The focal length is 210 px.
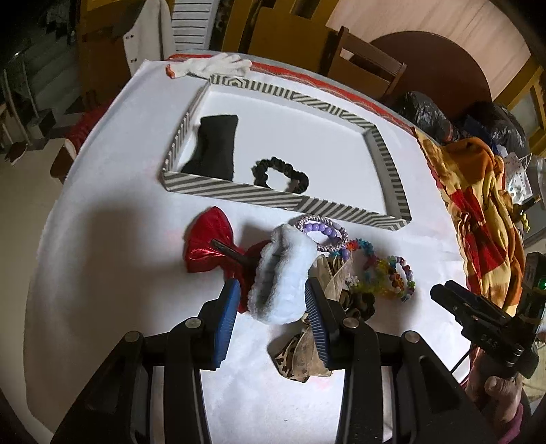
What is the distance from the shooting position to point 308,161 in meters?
0.288

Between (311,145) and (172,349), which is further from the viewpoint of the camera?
(311,145)

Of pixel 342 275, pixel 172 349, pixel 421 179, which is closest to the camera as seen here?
pixel 172 349

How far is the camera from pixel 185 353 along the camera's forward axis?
5.7 cm

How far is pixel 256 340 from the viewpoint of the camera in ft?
0.581

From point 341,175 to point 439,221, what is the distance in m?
0.291

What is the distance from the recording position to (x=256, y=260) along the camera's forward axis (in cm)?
19.1

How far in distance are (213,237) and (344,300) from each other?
0.144m

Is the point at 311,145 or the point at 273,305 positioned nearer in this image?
the point at 273,305

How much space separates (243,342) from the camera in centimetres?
17.3

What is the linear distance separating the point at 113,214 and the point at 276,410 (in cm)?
26.4

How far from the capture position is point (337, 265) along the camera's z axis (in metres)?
0.185

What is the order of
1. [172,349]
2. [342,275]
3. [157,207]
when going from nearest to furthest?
[172,349] → [342,275] → [157,207]

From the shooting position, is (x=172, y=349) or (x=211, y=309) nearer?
(x=172, y=349)

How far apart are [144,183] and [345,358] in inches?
9.61

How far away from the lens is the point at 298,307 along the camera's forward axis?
0.165 metres

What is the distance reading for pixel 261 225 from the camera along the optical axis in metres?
0.227

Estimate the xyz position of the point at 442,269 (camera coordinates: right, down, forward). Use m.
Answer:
(0.330, 0.078, 0.307)

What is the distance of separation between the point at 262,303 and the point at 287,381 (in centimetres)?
9.3

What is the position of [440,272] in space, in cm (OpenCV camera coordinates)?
(31.7, 8.1, 30.1)

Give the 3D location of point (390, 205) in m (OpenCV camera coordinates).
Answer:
(0.191, -0.039, 0.304)

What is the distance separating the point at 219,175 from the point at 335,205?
130mm

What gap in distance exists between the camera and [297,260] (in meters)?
0.162
